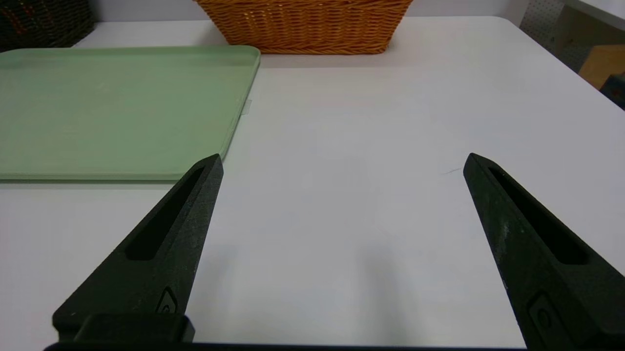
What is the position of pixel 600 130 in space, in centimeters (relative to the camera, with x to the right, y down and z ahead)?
(27.7, -4.6, 30.4)

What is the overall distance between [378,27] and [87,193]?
0.374 m

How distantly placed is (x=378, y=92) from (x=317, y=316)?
0.267 m

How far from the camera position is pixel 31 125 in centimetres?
32.6

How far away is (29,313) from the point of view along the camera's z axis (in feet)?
0.606

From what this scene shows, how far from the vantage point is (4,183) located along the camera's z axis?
0.265 meters

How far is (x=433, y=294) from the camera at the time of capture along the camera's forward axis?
18.8 centimetres

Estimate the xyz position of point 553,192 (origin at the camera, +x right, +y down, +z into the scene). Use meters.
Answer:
(0.186, 0.012, 0.245)

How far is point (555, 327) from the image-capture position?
68mm

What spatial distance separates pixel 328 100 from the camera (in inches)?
13.94

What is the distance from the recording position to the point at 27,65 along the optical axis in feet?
1.423

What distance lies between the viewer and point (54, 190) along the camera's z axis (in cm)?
25.9

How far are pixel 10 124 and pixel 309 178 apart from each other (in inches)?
12.81

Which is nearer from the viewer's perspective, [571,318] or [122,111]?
[571,318]

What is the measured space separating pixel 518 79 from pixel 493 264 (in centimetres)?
28.6

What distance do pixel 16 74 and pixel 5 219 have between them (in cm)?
28.8

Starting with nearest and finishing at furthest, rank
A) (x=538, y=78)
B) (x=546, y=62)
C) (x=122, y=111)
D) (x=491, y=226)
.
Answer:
(x=491, y=226) < (x=122, y=111) < (x=538, y=78) < (x=546, y=62)

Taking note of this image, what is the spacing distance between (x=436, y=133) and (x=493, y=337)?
189mm

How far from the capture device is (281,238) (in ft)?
0.722

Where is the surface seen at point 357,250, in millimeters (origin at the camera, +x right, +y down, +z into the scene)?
(28, 49, 211)

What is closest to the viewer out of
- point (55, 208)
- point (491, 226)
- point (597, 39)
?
point (491, 226)

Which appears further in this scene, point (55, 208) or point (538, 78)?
point (538, 78)
